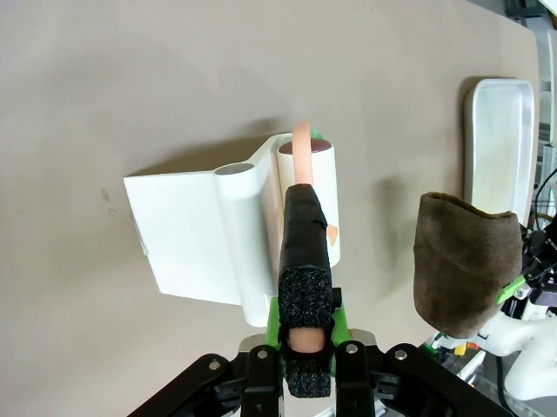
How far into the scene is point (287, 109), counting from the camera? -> 26.2 centimeters
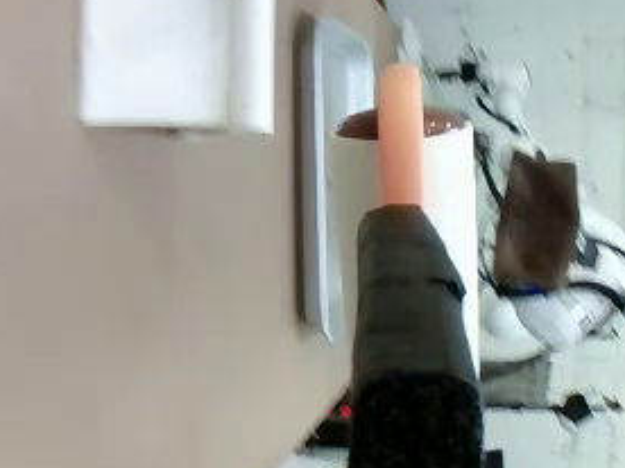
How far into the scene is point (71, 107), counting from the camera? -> 42.7 centimeters
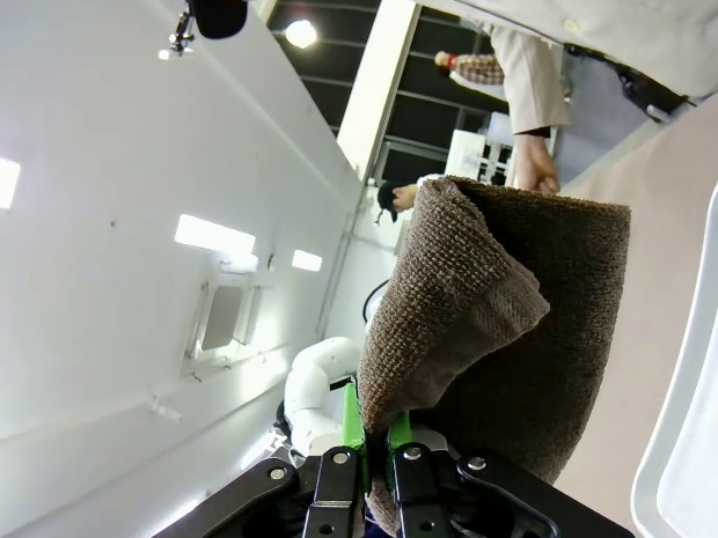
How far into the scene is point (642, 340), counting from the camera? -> 45.2 centimeters
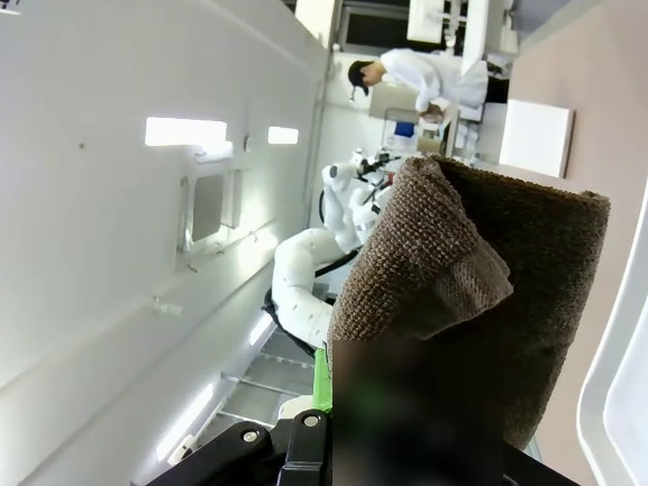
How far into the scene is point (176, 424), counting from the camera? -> 300.7 centimeters
